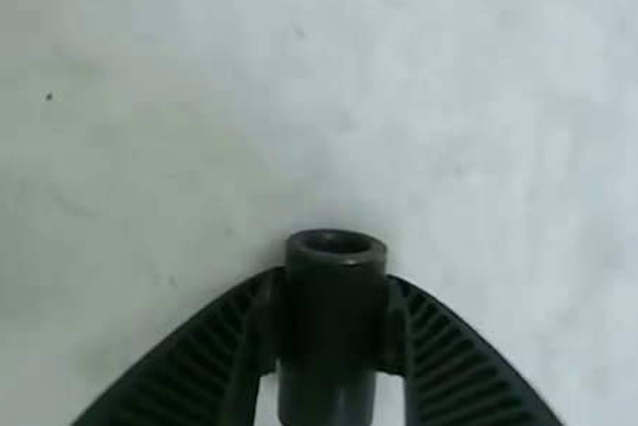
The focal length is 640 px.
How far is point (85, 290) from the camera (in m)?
0.121
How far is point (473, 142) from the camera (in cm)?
11.6
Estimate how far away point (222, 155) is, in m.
0.115
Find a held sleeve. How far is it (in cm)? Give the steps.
Position in the image: (334, 339)
Edge pixels: (276, 328), (384, 342)
Apparent span = sqrt((384 - 276)^2 + (342 - 328)^2) = 109 px
Physical span ≈ 1.9 cm
Distance from the camera = focal length * physical span / apparent span = 640 * 1.9 / 109 = 11.2 cm
